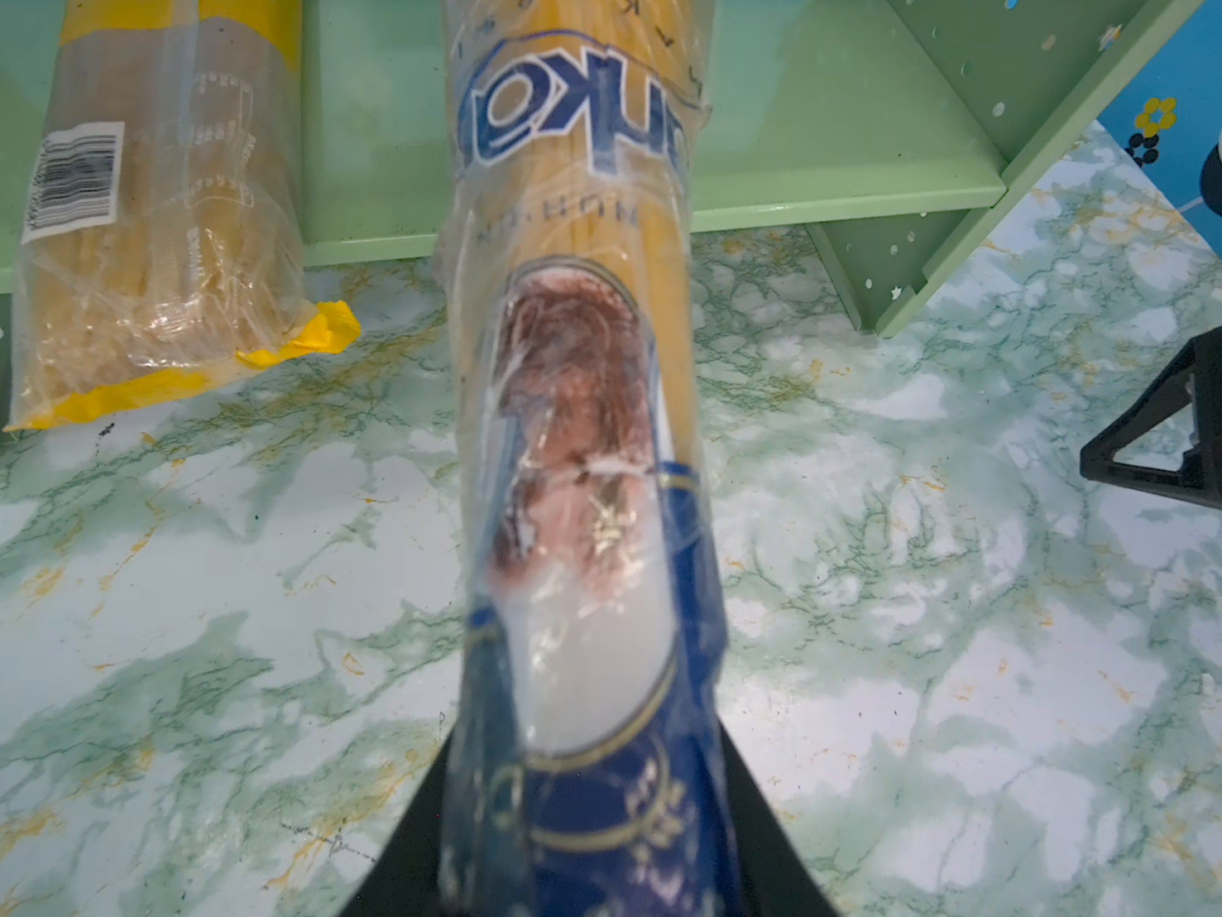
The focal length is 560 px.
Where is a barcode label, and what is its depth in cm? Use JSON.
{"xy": [74, 192], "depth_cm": 15.1}
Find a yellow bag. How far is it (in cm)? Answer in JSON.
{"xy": [156, 295], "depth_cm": 14.1}
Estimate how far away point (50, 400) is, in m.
0.142
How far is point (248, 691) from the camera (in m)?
0.243
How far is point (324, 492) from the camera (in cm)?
28.6
